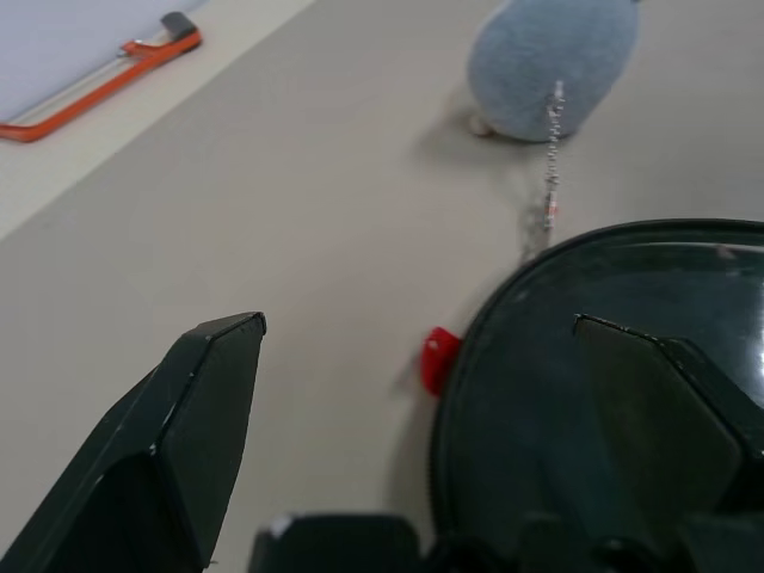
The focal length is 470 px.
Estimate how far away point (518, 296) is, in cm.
15.9
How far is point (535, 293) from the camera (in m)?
0.160
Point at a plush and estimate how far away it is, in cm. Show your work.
Pixel: (534, 44)
Endpoints: (468, 71), (622, 71)
Apparent size = 622 - 468 = 154 px
Actual size ≈ 7.0 cm
Distance = focal length * actual size / apparent size = 470 * 7.0 / 154 = 21.4 cm
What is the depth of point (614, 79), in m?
0.217
